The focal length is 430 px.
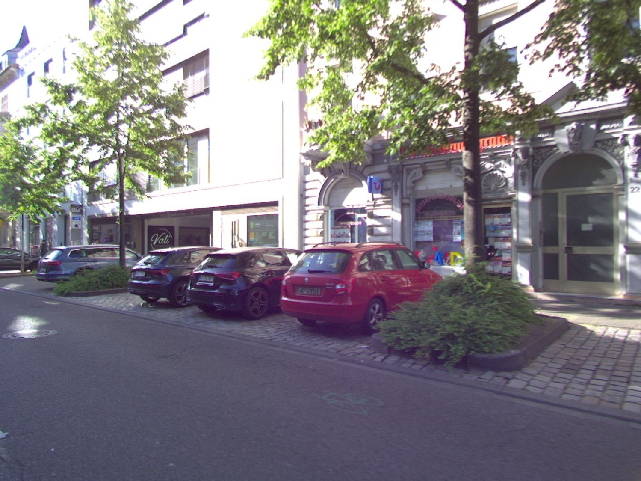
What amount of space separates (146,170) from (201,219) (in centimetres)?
1084

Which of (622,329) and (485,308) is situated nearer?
(485,308)

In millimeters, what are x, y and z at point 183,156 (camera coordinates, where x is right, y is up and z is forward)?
(-4865, 2886, 14789)

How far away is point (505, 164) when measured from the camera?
456 inches

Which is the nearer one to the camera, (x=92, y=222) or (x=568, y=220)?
(x=568, y=220)

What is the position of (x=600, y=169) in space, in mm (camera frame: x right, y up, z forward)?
(6610, 1630, 10548)

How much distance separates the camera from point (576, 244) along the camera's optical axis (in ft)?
35.6

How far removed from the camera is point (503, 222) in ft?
39.3

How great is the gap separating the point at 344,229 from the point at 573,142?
7.12m

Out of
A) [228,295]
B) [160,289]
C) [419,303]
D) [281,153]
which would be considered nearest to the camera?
[419,303]

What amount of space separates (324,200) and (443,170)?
4.26 m

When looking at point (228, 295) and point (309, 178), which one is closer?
point (228, 295)

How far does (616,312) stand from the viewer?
9220 mm

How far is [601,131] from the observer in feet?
33.4

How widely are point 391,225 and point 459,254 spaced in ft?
7.09

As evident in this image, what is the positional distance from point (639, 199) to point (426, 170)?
201 inches

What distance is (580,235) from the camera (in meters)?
10.8

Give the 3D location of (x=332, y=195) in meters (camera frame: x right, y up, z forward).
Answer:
(0.41, 1.55, 15.25)

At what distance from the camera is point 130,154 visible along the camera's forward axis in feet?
44.3

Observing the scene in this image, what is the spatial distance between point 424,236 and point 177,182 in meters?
8.99

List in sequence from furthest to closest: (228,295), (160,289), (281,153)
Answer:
1. (281,153)
2. (160,289)
3. (228,295)

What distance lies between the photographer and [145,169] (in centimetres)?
1405

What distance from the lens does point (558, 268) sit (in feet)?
36.2
